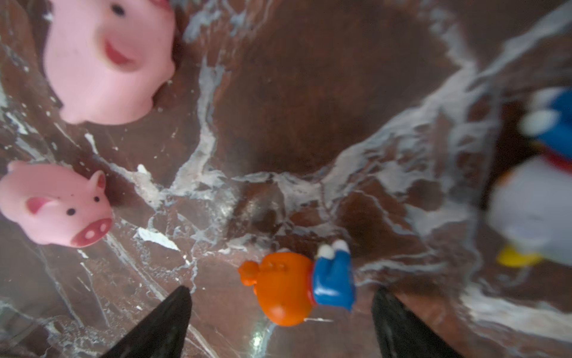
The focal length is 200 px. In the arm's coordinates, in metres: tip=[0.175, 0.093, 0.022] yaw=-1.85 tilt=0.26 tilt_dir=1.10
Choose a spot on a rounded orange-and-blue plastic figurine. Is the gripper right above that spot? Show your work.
Rounded orange-and-blue plastic figurine: pixel (287, 279)
Spot straight below the gripper: (276, 295)
Error right in the picture ~ 0.006 m
Error up in the picture ~ 0.017 m
Picture right, in the arm's axes = (cos(yaw), sin(yaw)) = (cos(-1.85), sin(-1.85)) = (-0.276, -0.961)
Picture up, in the arm's axes = (-sin(yaw), cos(yaw)) = (0.961, -0.276)
Move = error right * picture right + error up * picture up = 0.006 * (-0.276, -0.961) + 0.017 * (0.961, -0.276) = (0.015, -0.010) m
Target = tip + move = (0.175, 0.093) + (0.015, -0.010) = (0.190, 0.083) m
Distance to move = sqrt(0.015**2 + (-0.010)**2) = 0.018 m
Lined up (within 0.02 m)? 0.018 < 0.02, so yes
